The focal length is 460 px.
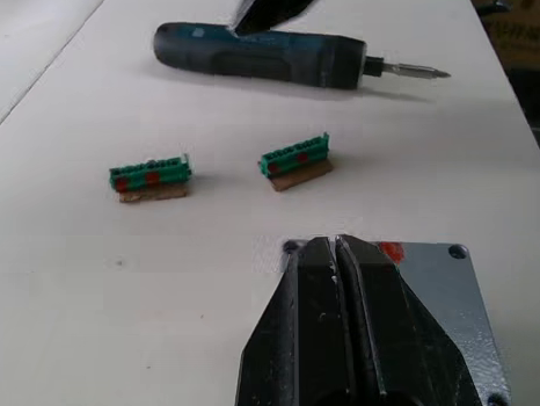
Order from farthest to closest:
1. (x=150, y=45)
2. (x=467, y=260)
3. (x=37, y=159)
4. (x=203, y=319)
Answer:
(x=150, y=45) → (x=37, y=159) → (x=203, y=319) → (x=467, y=260)

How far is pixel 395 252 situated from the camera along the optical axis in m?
0.182

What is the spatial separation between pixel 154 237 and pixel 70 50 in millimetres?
244

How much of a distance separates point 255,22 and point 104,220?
0.147m

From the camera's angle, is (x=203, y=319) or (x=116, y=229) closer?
(x=203, y=319)

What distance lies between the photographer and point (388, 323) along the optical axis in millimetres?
65

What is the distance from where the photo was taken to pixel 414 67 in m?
0.362

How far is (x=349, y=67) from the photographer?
34.2 cm

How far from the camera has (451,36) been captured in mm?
425

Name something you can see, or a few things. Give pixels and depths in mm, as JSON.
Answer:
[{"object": "lid", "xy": [446, 309], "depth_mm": 165}]

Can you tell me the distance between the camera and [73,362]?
0.209m

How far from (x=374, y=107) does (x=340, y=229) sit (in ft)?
0.416

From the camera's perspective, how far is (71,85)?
1.229 feet

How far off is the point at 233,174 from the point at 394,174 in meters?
0.104

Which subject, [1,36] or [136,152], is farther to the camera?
[1,36]

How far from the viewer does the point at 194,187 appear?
28.9 cm

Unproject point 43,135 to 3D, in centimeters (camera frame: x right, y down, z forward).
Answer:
(-16.0, -4.8, 32.9)

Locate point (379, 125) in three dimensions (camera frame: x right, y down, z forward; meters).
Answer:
(0.080, -0.056, 0.330)
